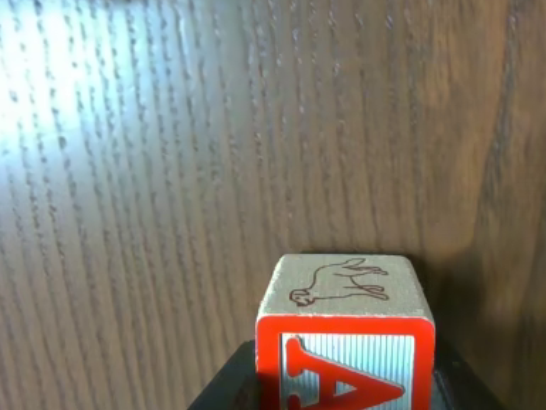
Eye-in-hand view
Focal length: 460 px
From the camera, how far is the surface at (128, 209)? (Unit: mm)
113 mm or so.
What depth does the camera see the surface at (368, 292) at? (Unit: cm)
Depth: 8.0 cm.
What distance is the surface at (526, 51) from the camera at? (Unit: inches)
3.6 in from the camera.
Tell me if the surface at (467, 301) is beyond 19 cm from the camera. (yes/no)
No.
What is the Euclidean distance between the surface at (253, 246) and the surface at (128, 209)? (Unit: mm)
30 mm or so.
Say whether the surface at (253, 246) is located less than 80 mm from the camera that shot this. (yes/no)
No.
